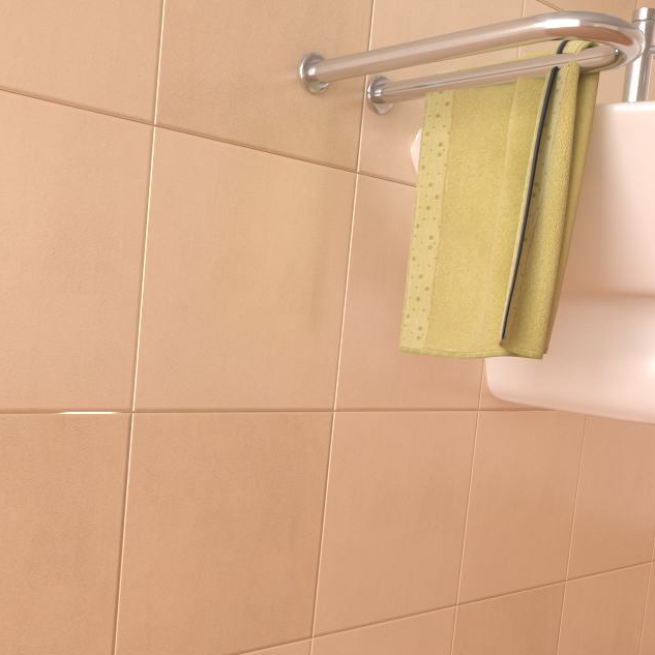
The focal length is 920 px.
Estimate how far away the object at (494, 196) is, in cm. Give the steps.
Opposite edges: (520, 77), (474, 358)
Actual span ≈ 28.4 cm
Apparent span = √((520 - 474)² + (358 - 77)²) = 285 px
Depth = focal length × actual span / apparent span = 920 × 28.4 / 285 = 91.7 cm
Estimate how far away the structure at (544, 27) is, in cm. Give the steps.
Opposite edges: (307, 90), (640, 31)
Actual span ≈ 32.1 cm
Apparent span = √((640 - 307)² + (90 - 31)²) = 338 px
Depth = focal length × actual span / apparent span = 920 × 32.1 / 338 = 87.4 cm
